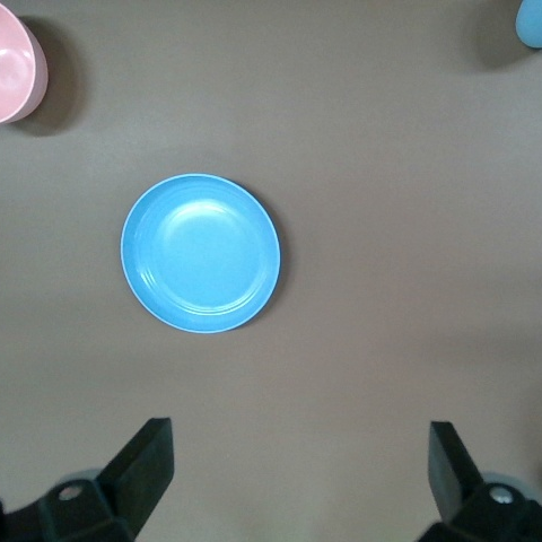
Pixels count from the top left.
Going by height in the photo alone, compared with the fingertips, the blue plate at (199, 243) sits higher.
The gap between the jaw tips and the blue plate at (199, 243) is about 43.3cm.
